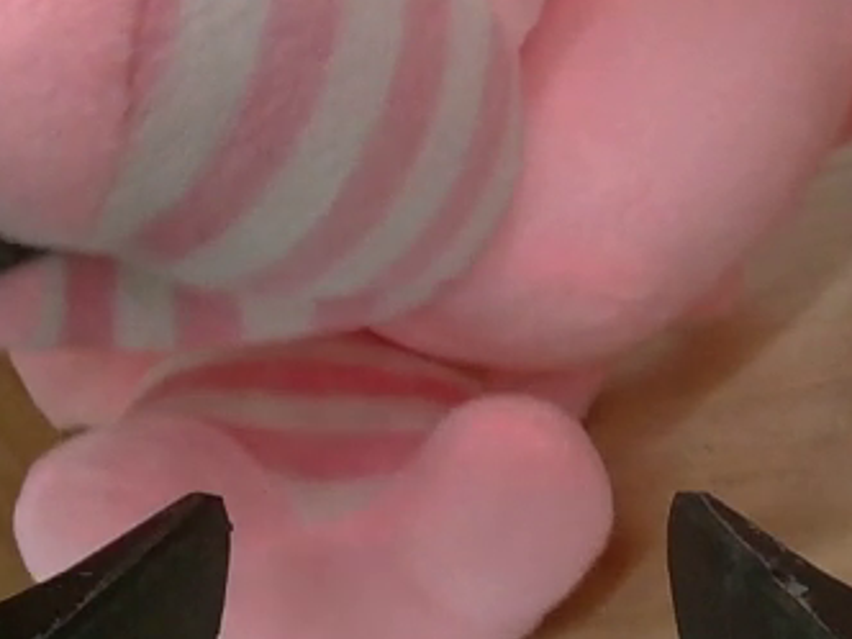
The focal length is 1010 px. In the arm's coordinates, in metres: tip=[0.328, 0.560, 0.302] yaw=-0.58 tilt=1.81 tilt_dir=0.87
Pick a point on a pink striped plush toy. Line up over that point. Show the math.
Pink striped plush toy: pixel (347, 214)
Spot straight below the gripper: (447, 511)
Gap right in the image ≈ 0.010 m (as if seen from straight overhead; perspective puts the point's pixel left of the landing spot)
Gap up in the image ≈ 0.001 m
Image right, in the arm's axes = (cos(yaw), sin(yaw)) = (cos(-0.58), sin(-0.58)) = (0.836, -0.548)
Image up, in the arm's axes = (-sin(yaw), cos(yaw)) = (0.548, 0.836)
Move = gap right * image right + gap up * image up = 0.010 * (0.836, -0.548) + 0.001 * (0.548, 0.836) = (0.009, -0.005) m
New position = tip + move = (0.328, 0.560) + (0.009, -0.005) = (0.337, 0.555) m
Length of the move = sqrt(0.009^2 + (-0.005)^2) = 0.010 m
Lined up already (within 0.02 m)? 0.010 < 0.02, so yes
